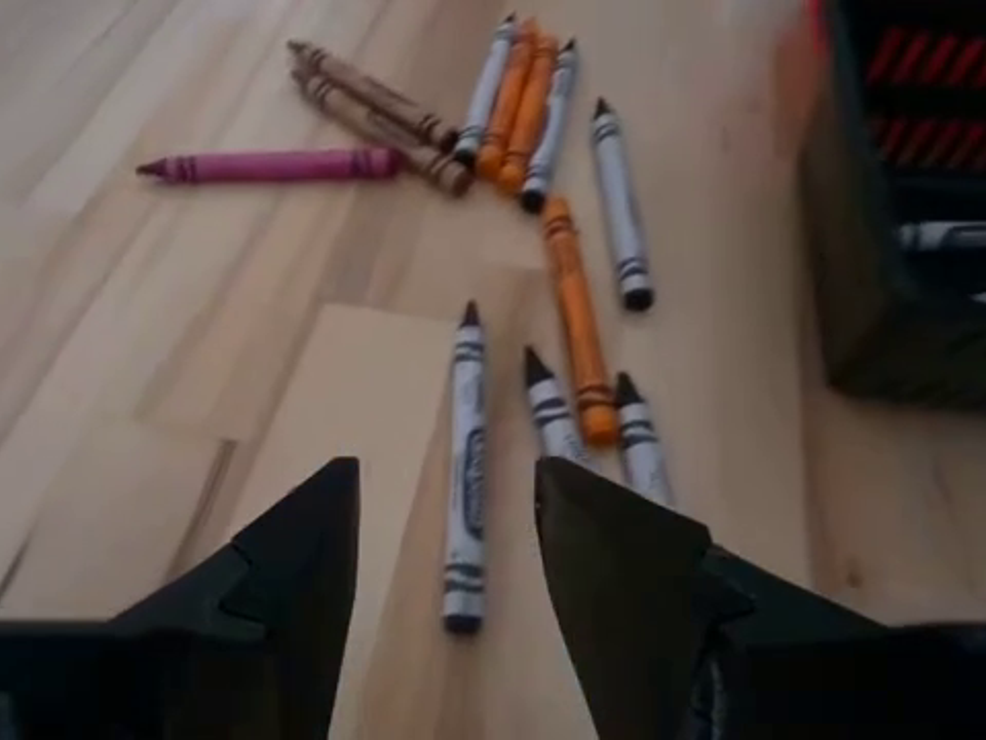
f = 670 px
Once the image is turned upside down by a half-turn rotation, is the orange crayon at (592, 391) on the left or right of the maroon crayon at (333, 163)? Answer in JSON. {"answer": "left"}
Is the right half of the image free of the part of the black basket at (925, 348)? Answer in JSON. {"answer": "no"}
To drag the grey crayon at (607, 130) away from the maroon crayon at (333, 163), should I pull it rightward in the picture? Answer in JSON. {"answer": "yes"}
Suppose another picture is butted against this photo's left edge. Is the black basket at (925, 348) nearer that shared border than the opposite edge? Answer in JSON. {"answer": "no"}
